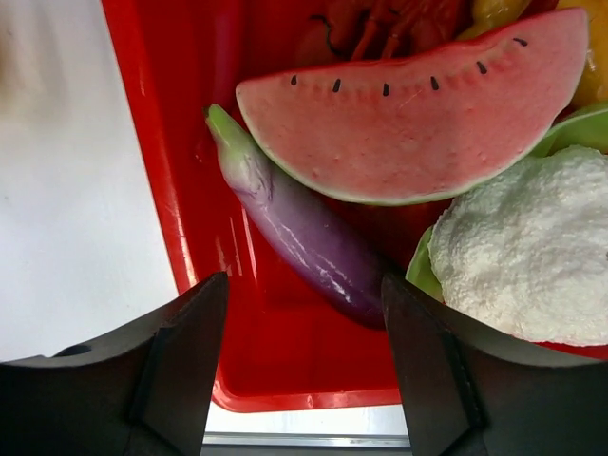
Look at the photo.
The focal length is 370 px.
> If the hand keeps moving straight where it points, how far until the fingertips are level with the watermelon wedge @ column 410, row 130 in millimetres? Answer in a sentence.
For the fingertips to be even with the watermelon wedge @ column 410, row 130, the arm must advance 52 millimeters.
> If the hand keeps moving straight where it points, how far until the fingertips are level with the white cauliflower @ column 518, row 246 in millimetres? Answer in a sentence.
For the fingertips to be even with the white cauliflower @ column 518, row 246, the arm must advance 23 millimeters.
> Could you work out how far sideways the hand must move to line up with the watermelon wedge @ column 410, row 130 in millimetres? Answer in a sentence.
The left/right displacement of the watermelon wedge @ column 410, row 130 relative to the tool tip is 45 millimeters to the right.
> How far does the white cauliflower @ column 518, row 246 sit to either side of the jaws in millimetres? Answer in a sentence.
The left/right displacement of the white cauliflower @ column 518, row 246 relative to the tool tip is 99 millimeters to the right.
